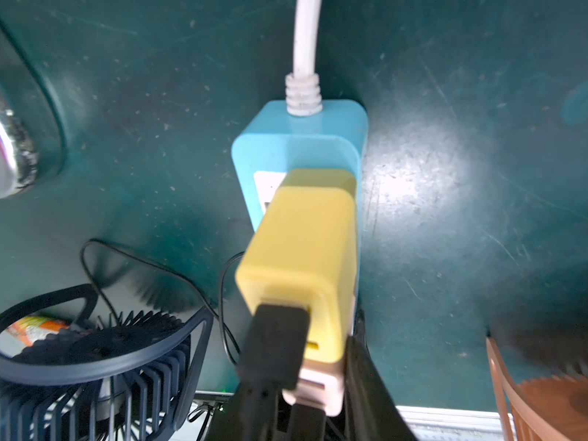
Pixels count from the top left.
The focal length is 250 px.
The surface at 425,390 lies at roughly 10.4 in from the camera.
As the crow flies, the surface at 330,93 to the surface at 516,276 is 5.8 in.
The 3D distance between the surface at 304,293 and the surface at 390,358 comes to 8.8 in.
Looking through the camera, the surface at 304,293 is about 2.4 in away.
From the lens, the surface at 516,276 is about 5.6 in away.
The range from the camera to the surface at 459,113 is 3.8 in.
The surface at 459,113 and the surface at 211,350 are 13.3 in apart.
